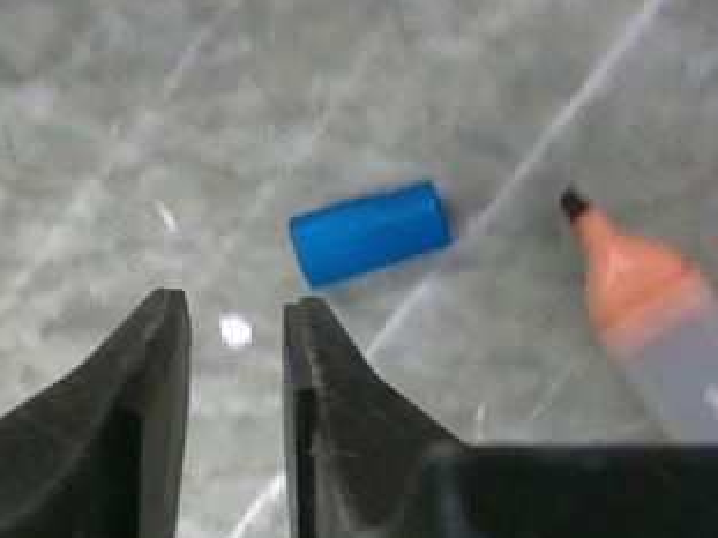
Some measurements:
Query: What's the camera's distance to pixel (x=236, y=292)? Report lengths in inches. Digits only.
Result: 8.8
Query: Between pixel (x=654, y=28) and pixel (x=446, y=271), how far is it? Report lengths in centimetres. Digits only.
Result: 6.6
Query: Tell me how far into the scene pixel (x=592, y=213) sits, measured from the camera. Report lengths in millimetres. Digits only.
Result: 201
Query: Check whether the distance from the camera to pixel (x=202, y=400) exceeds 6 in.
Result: yes
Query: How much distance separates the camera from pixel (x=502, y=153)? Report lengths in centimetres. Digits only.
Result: 21.4
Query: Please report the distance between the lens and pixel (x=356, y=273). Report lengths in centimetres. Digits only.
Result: 21.3
